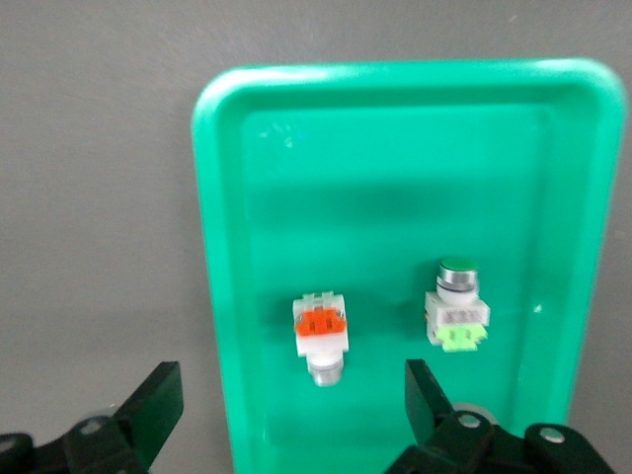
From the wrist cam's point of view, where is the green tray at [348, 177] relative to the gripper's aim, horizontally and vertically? Right by 3.0cm, then up by 9.7cm
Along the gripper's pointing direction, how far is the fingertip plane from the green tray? Approximately 11.0cm
